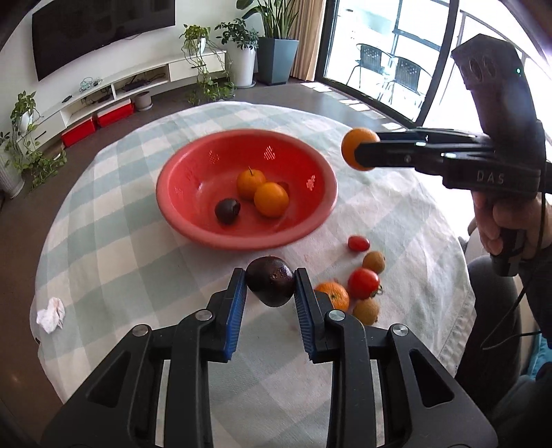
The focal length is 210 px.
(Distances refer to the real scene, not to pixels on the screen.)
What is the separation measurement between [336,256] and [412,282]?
0.111 m

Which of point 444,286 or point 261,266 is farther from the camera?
point 444,286

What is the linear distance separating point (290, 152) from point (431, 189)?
30.5 cm

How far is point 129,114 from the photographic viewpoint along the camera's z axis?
1.438m

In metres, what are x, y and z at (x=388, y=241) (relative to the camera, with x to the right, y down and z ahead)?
(0.162, 0.028, 0.258)

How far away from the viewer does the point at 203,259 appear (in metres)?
0.224

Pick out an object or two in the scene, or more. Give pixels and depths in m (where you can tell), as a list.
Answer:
- pale green-and-white checked tablecloth (114, 262): 0.203 m
- red bowl (179, 203)

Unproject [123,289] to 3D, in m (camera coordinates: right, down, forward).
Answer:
(-0.162, 0.076, 0.186)

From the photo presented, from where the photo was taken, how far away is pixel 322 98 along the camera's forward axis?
1.812 m

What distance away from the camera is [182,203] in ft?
0.730

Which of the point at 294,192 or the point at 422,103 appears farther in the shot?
the point at 422,103

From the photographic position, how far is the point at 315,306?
87 mm

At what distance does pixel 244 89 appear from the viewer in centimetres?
181.0

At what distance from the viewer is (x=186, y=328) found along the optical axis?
66 millimetres

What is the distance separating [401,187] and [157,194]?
377 millimetres

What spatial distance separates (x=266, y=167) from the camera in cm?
30.9

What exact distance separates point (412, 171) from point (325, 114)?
1.435m

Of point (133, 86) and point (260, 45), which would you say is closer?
point (133, 86)
